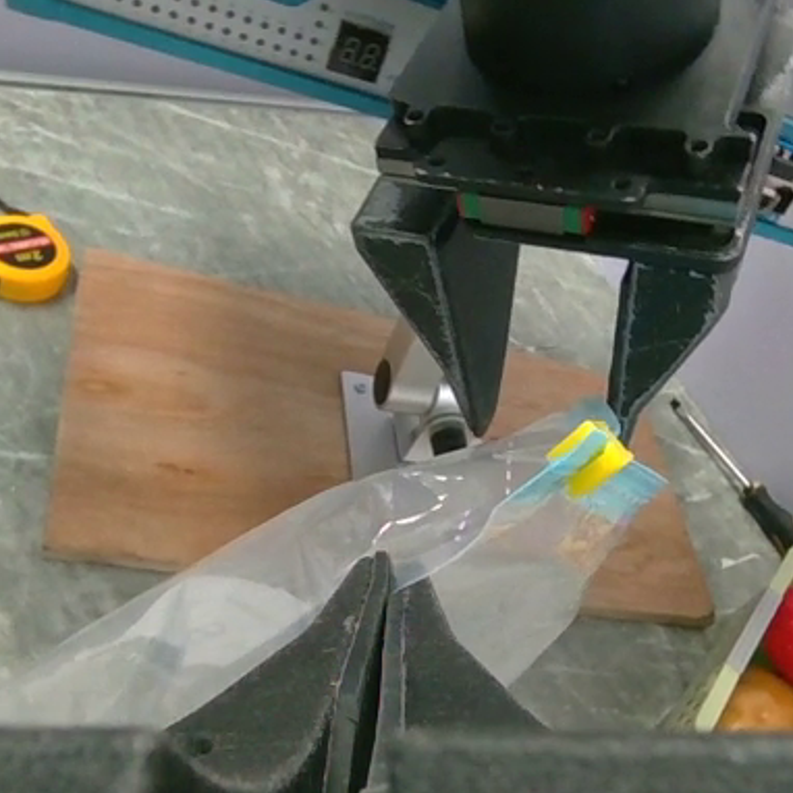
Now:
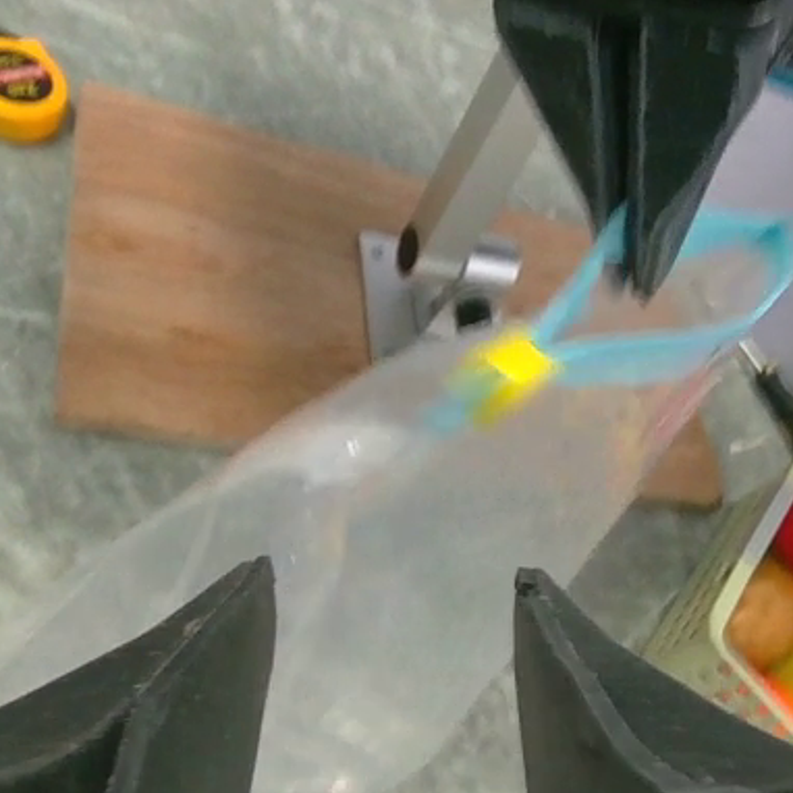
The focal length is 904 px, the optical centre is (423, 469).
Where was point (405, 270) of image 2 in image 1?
[380, 402]
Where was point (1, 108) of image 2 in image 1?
[9, 274]
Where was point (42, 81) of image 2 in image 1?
[47, 250]
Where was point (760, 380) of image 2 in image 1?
[749, 496]
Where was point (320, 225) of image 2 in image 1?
[304, 365]
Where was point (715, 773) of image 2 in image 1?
on the gripper
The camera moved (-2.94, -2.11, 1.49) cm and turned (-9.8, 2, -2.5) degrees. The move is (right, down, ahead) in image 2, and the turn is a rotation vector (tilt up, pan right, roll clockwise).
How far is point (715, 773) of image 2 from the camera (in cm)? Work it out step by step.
Same point in image 1: it moves with the camera, so can't triangulate
Depth by eye ≈ 6.7 cm
